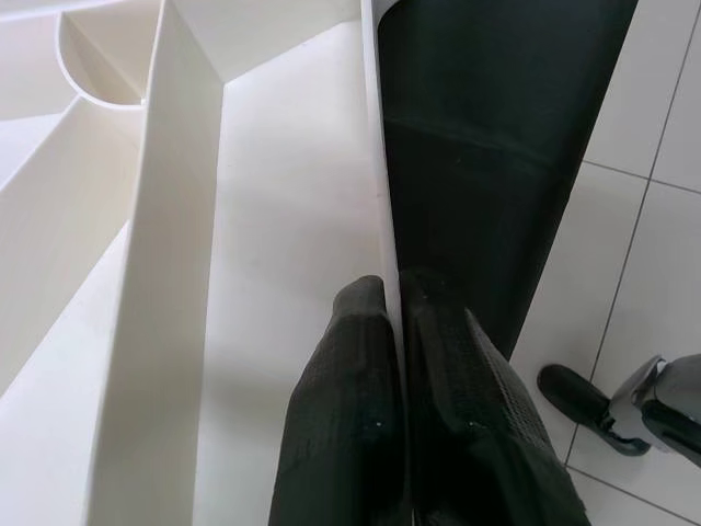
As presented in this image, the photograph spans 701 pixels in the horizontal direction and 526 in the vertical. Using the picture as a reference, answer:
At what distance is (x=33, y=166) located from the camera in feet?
0.51

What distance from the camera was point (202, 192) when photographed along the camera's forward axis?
16.2cm

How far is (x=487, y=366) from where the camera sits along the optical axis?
0.06 meters

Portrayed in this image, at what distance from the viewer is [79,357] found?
16.0 cm

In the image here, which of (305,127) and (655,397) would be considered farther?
(655,397)

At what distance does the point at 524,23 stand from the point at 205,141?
5.35 inches

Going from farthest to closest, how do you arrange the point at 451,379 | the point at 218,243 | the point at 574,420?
the point at 574,420 → the point at 218,243 → the point at 451,379

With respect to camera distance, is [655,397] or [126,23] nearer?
[126,23]

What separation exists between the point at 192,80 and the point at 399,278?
13.2cm

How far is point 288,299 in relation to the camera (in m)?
0.14

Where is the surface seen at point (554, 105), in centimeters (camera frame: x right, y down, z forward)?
(7.5, -5.8, 16.8)

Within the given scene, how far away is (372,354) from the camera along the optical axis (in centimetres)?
6.7

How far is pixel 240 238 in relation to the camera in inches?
6.24

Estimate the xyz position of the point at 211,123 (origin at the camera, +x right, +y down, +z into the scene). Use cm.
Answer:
(-5.7, -5.4, 17.9)

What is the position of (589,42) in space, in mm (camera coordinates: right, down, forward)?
(95, -88, 180)

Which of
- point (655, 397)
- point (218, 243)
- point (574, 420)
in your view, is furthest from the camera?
point (574, 420)

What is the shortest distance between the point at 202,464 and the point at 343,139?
0.12 m

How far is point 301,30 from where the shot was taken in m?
0.18

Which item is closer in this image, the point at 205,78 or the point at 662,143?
the point at 205,78

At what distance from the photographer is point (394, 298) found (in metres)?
0.08

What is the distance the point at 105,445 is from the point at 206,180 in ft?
0.33

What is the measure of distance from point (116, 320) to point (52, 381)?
0.246 feet

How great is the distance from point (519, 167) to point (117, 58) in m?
0.16
